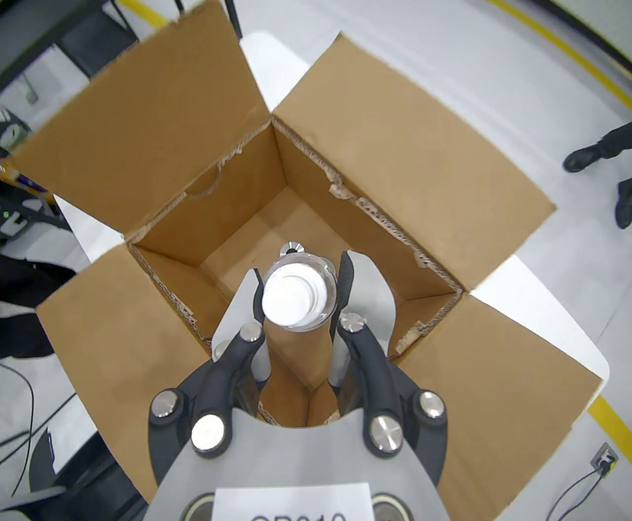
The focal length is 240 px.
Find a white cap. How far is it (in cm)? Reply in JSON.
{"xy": [296, 296], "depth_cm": 9.1}
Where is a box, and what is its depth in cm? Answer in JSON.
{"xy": [345, 163], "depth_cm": 26.8}
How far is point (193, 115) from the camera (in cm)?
22.9
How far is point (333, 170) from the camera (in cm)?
27.7
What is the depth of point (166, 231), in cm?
30.2
